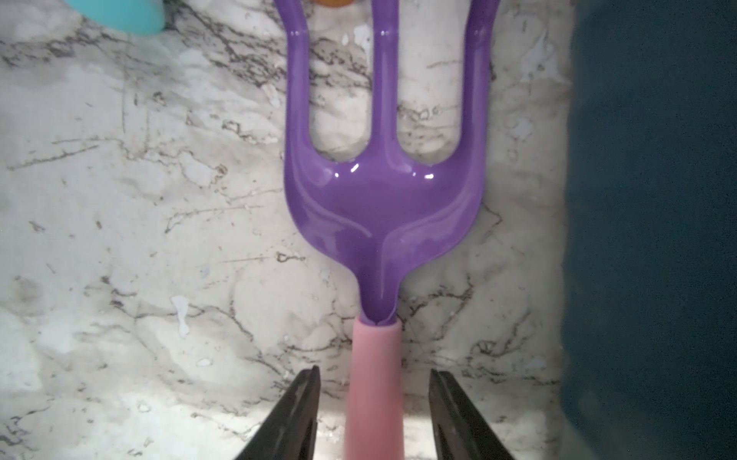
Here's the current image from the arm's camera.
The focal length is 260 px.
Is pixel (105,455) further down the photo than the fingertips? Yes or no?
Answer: Yes
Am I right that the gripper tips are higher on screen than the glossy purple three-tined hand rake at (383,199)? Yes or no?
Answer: No
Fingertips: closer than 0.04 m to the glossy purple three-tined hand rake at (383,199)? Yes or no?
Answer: No
